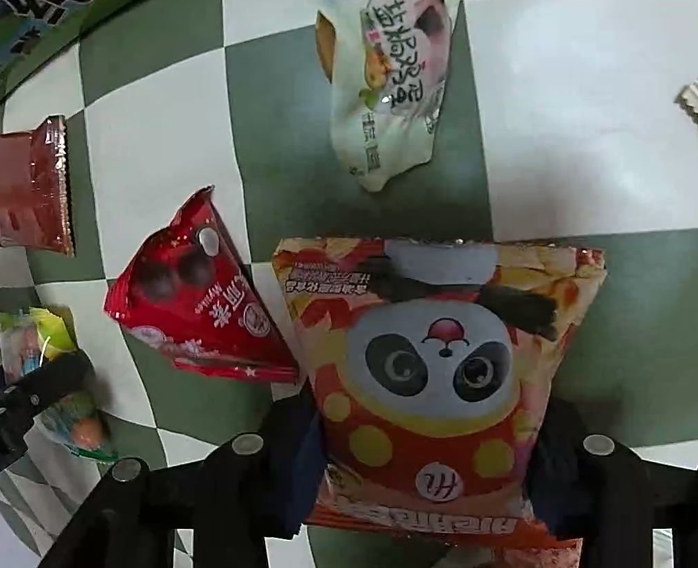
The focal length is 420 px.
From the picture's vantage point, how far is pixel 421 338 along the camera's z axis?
0.282ft

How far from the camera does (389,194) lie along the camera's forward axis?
0.13m

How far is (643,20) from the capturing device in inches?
3.47

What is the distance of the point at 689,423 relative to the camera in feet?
0.35

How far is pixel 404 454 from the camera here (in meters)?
0.09

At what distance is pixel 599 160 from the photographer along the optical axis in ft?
0.34

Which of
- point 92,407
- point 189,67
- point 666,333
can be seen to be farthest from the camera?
point 92,407

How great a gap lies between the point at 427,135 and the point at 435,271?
0.05 m

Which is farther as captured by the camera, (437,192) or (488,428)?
(437,192)

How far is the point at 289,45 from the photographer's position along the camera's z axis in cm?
12.8

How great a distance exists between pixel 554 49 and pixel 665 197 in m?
0.06

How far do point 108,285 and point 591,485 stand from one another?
0.20 m

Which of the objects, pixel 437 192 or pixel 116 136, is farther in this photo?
pixel 116 136

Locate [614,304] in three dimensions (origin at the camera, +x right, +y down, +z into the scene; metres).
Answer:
(0.078, 0.008, 0.109)

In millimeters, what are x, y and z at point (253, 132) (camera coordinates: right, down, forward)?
(-34, -51, 138)

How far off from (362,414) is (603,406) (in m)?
0.08

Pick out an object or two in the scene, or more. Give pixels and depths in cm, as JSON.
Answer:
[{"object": "panda chip bag", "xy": [435, 373], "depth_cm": 8.6}]

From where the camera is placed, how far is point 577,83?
101 millimetres
